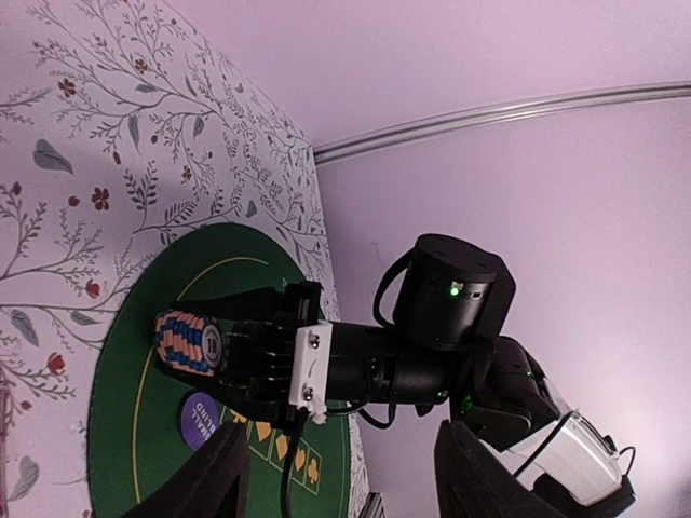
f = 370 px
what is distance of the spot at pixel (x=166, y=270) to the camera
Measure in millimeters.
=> 257 mm
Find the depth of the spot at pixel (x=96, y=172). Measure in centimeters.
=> 20.3 cm
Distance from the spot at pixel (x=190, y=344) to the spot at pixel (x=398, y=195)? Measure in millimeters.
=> 572 mm
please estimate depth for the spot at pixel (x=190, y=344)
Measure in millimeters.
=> 205 mm
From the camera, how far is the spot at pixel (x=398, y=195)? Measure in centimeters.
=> 71.3 cm
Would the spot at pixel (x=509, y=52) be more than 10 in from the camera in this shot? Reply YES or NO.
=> YES
